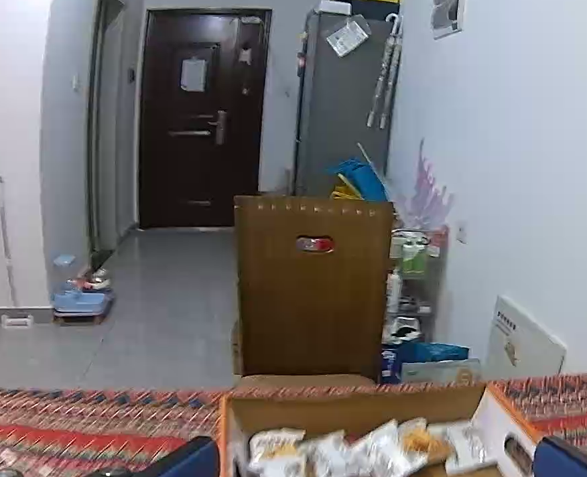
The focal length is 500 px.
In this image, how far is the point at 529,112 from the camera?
4.744ft

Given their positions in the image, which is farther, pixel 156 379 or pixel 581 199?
pixel 156 379

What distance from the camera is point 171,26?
169.67 inches

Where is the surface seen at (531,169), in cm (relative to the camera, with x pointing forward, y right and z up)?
(143.0, 72.7, 23.6)

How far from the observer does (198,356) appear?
91.03 inches

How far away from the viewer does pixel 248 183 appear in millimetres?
4761

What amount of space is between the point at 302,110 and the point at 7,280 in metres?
1.990

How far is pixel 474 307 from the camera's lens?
70.22 inches

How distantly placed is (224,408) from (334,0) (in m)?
3.016

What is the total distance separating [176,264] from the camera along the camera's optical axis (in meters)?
3.679

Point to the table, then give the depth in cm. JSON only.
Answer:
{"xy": [47, 442], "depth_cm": 52.6}

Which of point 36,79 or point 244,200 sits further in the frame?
point 36,79

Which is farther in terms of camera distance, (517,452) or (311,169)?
(311,169)

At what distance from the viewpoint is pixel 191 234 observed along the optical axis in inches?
179.82

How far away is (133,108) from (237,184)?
124.9 cm

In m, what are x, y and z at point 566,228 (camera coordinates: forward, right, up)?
(1.234, 0.741, 0.048)

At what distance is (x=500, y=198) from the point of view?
5.348 ft

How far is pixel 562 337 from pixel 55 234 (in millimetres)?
2631
